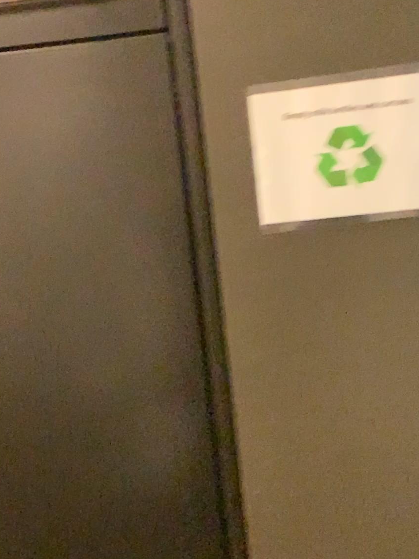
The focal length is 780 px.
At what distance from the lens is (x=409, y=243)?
2.66 ft

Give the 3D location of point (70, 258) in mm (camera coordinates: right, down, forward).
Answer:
(-149, -23, 840)

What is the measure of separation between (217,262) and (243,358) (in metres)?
0.11

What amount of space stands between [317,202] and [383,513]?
1.13ft

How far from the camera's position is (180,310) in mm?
842

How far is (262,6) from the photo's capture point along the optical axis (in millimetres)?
784

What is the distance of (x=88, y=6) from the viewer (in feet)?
2.64

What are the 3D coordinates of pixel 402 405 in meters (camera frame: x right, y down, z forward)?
(0.20, 0.13, 0.84)

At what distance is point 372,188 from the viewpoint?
2.63ft

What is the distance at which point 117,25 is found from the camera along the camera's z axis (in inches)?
31.7

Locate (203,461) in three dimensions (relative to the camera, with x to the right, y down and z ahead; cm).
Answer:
(-1, 20, 87)

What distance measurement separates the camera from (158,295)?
0.84 m

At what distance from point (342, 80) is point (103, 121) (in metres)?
0.25

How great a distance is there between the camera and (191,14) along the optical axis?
0.79m

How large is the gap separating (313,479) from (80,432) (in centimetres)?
26

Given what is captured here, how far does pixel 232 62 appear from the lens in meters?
0.80
